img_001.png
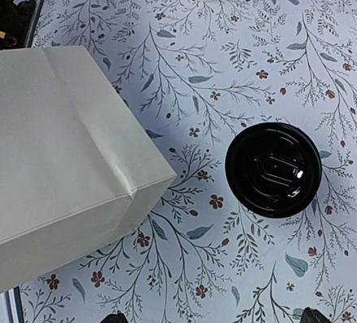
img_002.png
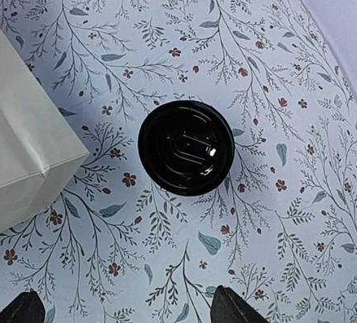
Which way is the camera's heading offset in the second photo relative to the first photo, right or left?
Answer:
Right.
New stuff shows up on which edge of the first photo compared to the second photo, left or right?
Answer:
Left.
